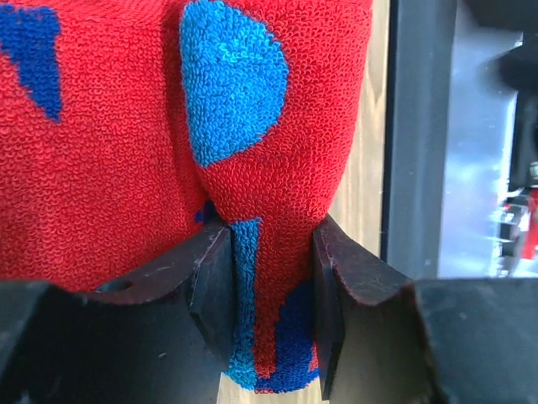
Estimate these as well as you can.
- how much left or right till im lined up with the towel near (137, 107)
- Roughly 0.036 m left for the towel near (137, 107).
- Work out how far the towel near (137, 107) is from the camera's viewpoint.
- That's 0.109 m.
